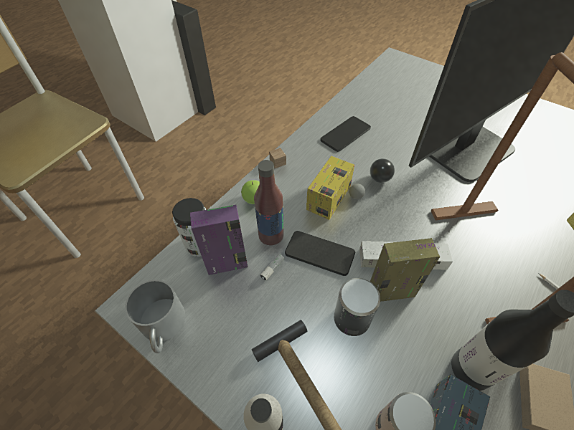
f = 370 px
For the phone seen at 345,133 versus the bottle seen at 268,206, the deeper object is the phone.
For the mug seen at 153,308 versus the box seen at 546,399, the deeper object is the mug.
For the spot at 132,115 versus the spot at 352,304, the deeper object is the spot at 132,115.
For the spot at 407,153 versus the spot at 565,385, the deeper object is the spot at 407,153.
For the spot at 325,77 versus the spot at 357,168, the deeper object is the spot at 325,77.
The distance from the camera to the spot at 373,305 comes out to 0.649 metres.
distance from the box seen at 546,399 to the mug seen at 153,308 is roughly 0.739 metres
